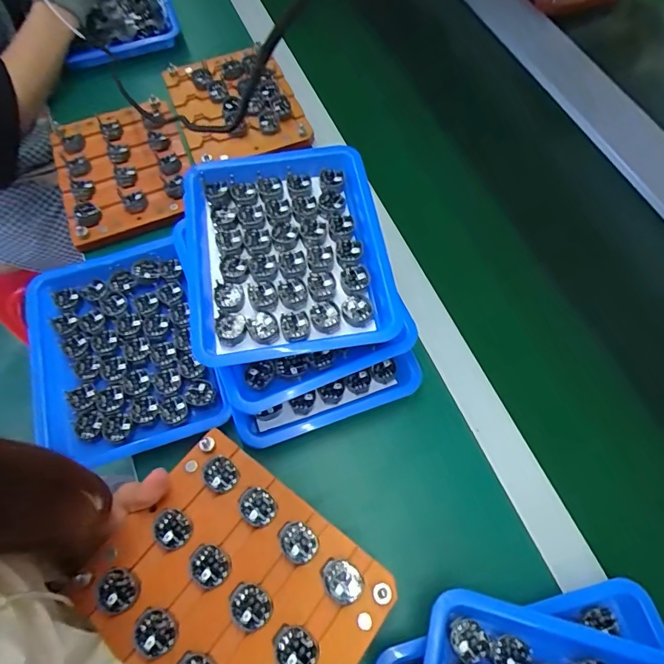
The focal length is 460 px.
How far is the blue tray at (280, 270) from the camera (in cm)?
43.2
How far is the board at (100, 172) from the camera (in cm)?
55.0
